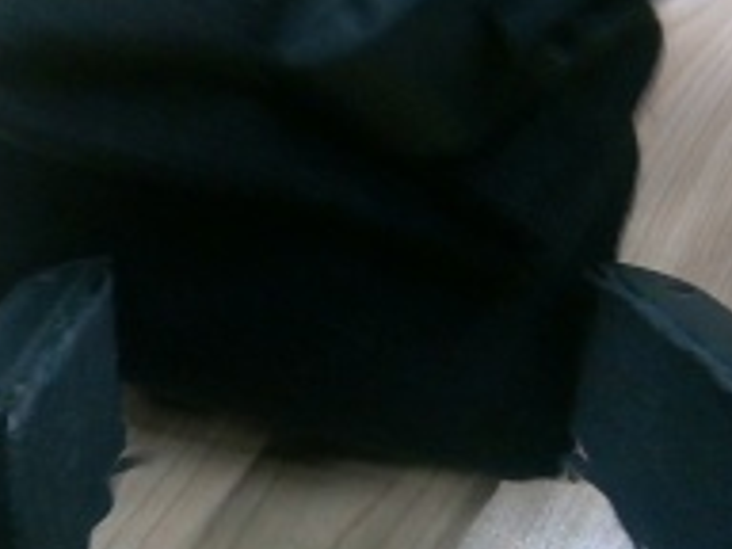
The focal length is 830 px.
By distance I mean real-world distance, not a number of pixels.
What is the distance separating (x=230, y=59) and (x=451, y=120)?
0.02 m

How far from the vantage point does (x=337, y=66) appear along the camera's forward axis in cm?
7.6

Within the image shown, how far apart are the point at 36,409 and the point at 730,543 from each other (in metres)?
0.06

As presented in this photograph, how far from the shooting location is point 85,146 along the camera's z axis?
85mm

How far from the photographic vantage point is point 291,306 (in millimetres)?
103

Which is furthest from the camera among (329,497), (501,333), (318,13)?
(329,497)

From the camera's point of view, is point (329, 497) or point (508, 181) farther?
point (329, 497)

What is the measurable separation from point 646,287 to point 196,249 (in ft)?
0.17

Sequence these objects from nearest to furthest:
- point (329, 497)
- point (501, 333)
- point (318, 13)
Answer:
point (318, 13) < point (501, 333) < point (329, 497)

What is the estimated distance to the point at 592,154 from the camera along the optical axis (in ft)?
0.32

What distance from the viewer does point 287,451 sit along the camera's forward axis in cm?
13.2

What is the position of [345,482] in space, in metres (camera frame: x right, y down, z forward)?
(-0.004, 0.033, 0.131)

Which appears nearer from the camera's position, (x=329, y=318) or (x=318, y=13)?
(x=318, y=13)

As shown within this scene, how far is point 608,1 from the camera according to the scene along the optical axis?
3.21 inches

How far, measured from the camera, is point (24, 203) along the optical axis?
0.288 ft

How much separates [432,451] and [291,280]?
0.04 metres

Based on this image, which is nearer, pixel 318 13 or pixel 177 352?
pixel 318 13

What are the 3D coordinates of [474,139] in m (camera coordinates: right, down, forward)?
(0.011, -0.014, 0.087)

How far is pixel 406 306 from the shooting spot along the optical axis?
10.4 cm

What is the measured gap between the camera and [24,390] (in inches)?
2.62

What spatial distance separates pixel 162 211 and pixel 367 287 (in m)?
0.03

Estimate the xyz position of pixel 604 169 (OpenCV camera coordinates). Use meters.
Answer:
(0.028, -0.012, 0.101)

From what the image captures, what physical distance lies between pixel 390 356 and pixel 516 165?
0.03m
